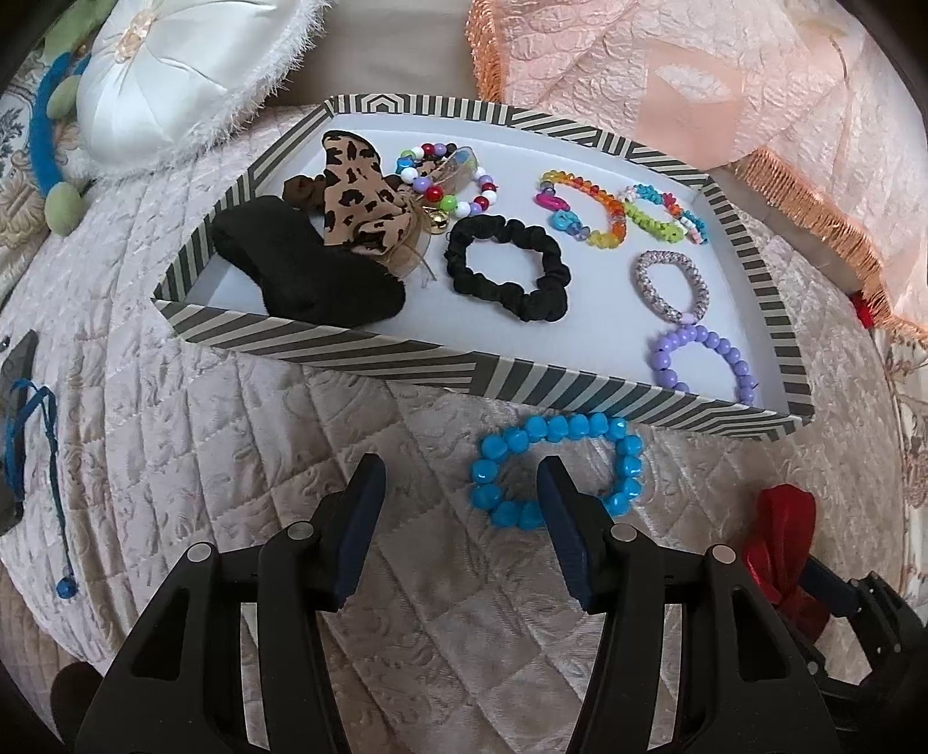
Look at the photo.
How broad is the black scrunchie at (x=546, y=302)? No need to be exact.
About 60 mm
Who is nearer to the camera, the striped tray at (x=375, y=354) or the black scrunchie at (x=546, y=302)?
The striped tray
